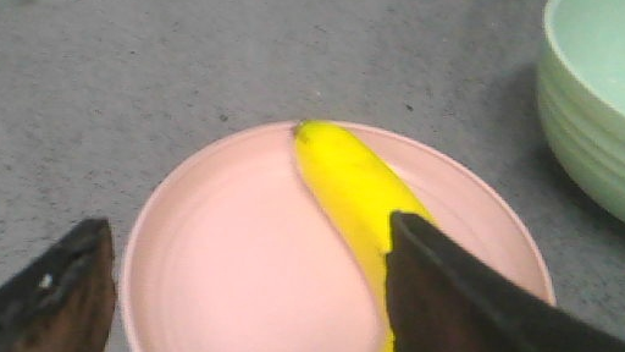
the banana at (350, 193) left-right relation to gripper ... right
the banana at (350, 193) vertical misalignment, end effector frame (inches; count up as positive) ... -3
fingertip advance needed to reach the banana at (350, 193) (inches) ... 7
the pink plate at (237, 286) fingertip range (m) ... 0.19
